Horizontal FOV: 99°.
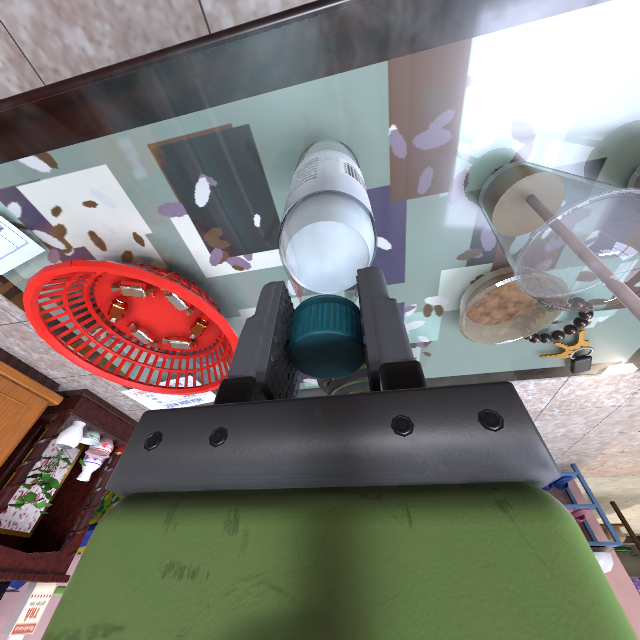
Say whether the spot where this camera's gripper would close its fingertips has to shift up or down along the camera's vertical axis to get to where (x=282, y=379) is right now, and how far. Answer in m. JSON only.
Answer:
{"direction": "down", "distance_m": 0.029}

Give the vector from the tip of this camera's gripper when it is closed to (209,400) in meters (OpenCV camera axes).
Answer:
(-0.265, 0.197, 0.515)

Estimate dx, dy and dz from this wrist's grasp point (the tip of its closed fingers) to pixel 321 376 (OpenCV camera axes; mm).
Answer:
(-3, 31, -12)

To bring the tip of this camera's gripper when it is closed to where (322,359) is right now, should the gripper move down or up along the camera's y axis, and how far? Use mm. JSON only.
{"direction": "down", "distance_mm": 23}

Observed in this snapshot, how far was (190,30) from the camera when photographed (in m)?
0.541

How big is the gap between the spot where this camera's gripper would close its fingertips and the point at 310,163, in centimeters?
12.6

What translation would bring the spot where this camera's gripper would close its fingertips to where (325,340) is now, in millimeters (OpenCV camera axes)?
(-1, 14, -29)

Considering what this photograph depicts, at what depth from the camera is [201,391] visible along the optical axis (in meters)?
0.482

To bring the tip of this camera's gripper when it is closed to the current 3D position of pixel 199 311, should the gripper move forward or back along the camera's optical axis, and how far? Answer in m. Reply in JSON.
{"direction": "forward", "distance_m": 0.302}

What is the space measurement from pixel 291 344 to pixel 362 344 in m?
0.027

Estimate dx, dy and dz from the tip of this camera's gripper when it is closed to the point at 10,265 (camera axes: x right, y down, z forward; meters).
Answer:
(-0.437, -0.069, 0.251)

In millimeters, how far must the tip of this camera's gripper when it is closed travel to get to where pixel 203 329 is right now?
364

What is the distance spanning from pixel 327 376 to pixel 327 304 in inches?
1.27

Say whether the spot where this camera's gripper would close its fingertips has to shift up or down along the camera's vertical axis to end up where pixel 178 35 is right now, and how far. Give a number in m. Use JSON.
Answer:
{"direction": "up", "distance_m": 0.563}

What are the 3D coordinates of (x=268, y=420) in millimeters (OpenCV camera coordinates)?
(-13, 24, 66)

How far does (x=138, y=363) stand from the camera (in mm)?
484

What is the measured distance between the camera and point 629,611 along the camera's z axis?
1857mm

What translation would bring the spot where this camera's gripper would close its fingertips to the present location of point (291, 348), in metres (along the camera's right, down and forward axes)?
(-0.015, 0.018, -0.025)

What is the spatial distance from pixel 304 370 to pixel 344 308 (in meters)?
0.032

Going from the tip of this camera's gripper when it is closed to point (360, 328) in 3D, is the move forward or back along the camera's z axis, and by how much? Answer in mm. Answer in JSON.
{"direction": "back", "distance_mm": 23}
